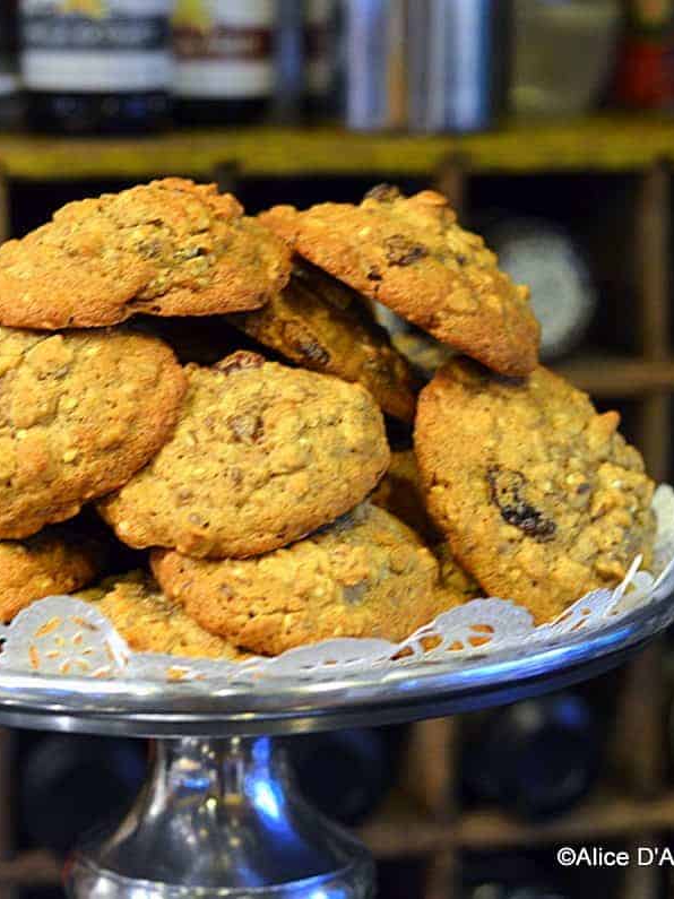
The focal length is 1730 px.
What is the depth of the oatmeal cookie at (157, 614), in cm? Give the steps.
Edge pixels: (75, 594), (247, 655)
True span ≈ 6.7 cm
Span in the image = √((247 − 75)² + (655 − 594)²) = 182 px
Depth = focal length × true span / span in the image = 1730 × 6.7 / 182 = 63.7 cm
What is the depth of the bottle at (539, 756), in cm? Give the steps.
Edge pixels: (461, 759), (599, 758)
True span ≈ 10.6 cm
Span in the image = √((599 − 461)² + (759 − 758)²) = 138 px
Depth = focal length × true span / span in the image = 1730 × 10.6 / 138 = 132.9 cm
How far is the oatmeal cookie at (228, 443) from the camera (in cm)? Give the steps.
Edge pixels: (100, 502), (363, 501)
True span ≈ 9.8 cm
Span in the image = √((363 − 100)² + (502 − 501)²) = 263 px
Depth = focal length × true span / span in the image = 1730 × 9.8 / 263 = 64.5 cm
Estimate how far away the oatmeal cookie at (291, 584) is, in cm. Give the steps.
Edge pixels: (187, 617), (440, 560)
True span ≈ 9.5 cm
Span in the image = √((440 − 187)² + (617 − 560)²) = 259 px
Depth = focal length × true span / span in the image = 1730 × 9.5 / 259 = 63.5 cm
